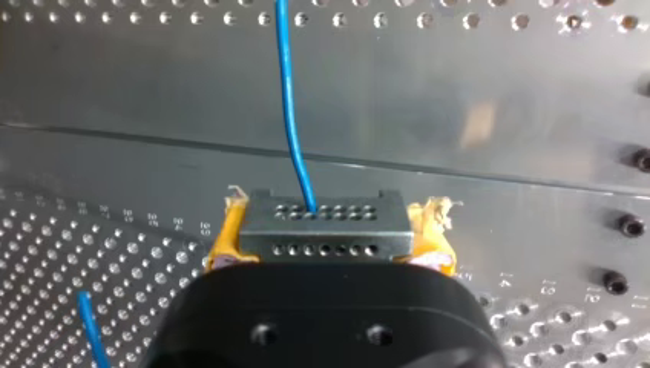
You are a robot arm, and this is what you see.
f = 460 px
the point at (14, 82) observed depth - 0.310 meters.
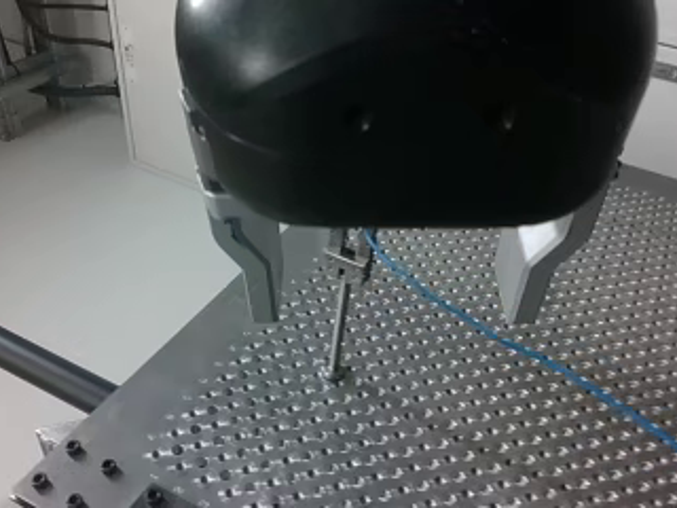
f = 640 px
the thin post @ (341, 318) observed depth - 0.475 meters.
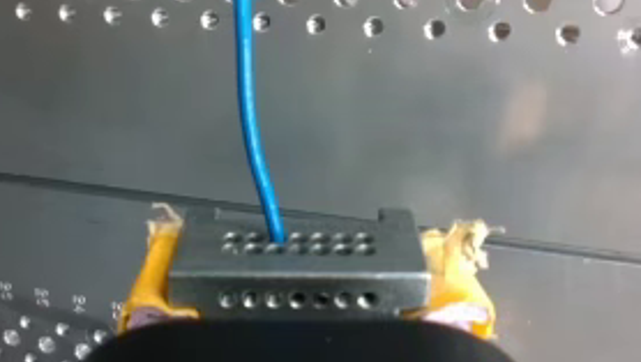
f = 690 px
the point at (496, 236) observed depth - 0.241 meters.
